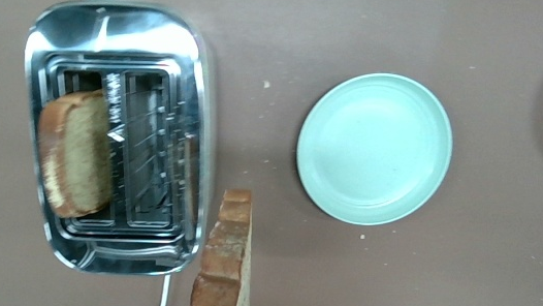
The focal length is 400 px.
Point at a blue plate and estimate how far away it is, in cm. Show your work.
Pixel: (375, 140)
Edge pixels: (297, 149), (451, 149)
Apparent size = 451 - 297 = 154 px
Physical size ≈ 19.9 cm
Depth = focal length × physical size / apparent size = 400 × 19.9 / 154 = 51.7 cm
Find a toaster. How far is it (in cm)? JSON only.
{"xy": [132, 50], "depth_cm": 32.9}
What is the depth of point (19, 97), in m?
0.516
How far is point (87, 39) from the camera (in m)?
0.326
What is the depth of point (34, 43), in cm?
32.9
